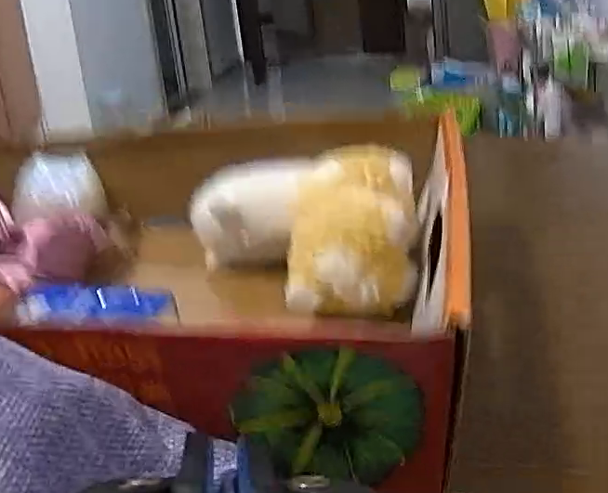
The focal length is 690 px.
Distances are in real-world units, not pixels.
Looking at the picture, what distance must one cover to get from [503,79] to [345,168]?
2334 millimetres

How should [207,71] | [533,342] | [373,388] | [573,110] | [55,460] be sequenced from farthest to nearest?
[207,71] → [573,110] → [533,342] → [373,388] → [55,460]

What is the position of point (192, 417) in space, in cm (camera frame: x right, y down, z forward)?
(-3.4, 5.4, 21.0)

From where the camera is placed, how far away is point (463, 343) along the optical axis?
0.615ft

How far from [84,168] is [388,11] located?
4365 millimetres

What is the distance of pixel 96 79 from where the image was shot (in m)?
2.885

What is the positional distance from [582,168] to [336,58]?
171.72 inches

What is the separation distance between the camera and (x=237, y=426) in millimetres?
209

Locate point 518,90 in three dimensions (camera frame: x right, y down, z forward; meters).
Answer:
(0.750, -0.543, 2.286)

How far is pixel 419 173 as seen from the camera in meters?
0.392

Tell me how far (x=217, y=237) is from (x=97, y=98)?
276.4 centimetres

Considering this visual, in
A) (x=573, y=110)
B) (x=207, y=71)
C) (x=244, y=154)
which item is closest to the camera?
(x=244, y=154)

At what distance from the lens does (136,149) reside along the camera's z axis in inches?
16.53

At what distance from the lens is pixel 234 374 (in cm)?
19.9

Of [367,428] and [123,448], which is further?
[367,428]

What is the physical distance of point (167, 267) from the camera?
38.4 cm

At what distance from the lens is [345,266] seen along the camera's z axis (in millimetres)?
298

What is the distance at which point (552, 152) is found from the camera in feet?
1.711

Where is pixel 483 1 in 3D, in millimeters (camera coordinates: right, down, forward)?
(781, -1043, 2754)

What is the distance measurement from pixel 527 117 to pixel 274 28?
9.565 feet

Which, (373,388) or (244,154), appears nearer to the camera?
(373,388)

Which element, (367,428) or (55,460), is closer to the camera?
(55,460)

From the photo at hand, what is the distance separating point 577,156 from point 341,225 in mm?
291
